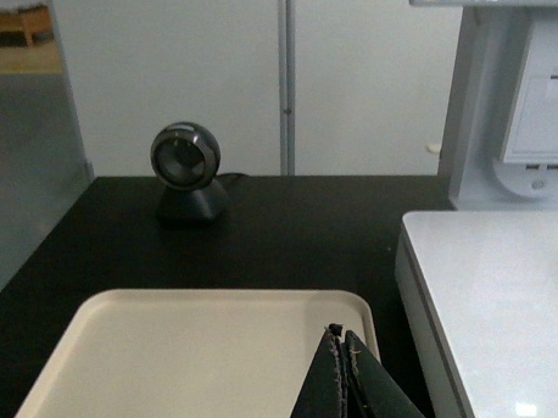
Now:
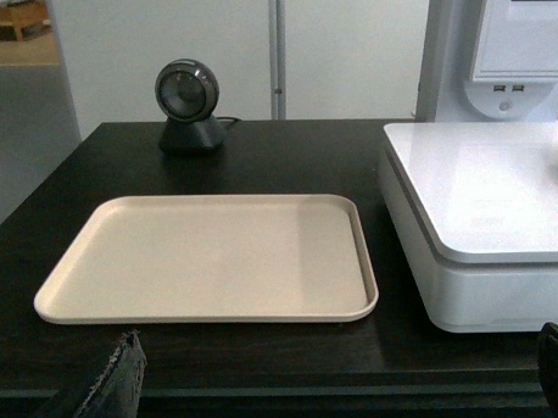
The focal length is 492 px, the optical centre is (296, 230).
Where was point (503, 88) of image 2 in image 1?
[537, 166]
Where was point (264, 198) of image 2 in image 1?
[268, 292]
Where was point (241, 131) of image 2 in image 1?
[245, 190]
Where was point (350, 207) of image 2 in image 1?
[363, 309]
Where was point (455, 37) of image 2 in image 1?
[483, 111]
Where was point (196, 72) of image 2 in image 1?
[195, 138]
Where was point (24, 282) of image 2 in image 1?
out of view
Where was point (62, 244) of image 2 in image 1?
[40, 353]
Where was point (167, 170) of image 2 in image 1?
[164, 242]
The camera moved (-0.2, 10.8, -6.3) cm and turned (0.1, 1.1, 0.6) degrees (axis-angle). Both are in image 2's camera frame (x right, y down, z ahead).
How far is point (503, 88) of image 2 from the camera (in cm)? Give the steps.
Same point in image 1: (537, 166)
Lens distortion: small
With the camera's turn undone = (537, 166) rotated by (-0.1, -1.1, -0.6) degrees = (525, 165)
Shift in y = 165 - 88 = 77 px
Pixels from centre = 165 - 230 = -65 px
Depth = (focal length * move down - pixels from centre * move ahead) / shift = (492 * 10.8 - (-65) * (-6.3)) / 77 = (5313.6 - 409.5) / 77 = 4904.1 / 77 = 63.7 cm
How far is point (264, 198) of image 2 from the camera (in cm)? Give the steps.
Same point in image 1: (268, 292)
Lens distortion: small
With the camera's turn undone = (268, 292) rotated by (-0.1, -1.1, -0.6) degrees = (259, 293)
Shift in y = 293 - 198 = 95 px
Pixels from centre = 293 - 230 = 63 px
Depth = (focal length * move down - pixels from centre * move ahead) / shift = (492 * 10.8 - 63 * (-6.3)) / 95 = (5313.6 - (-396.9)) / 95 = 5710.5 / 95 = 60.1 cm
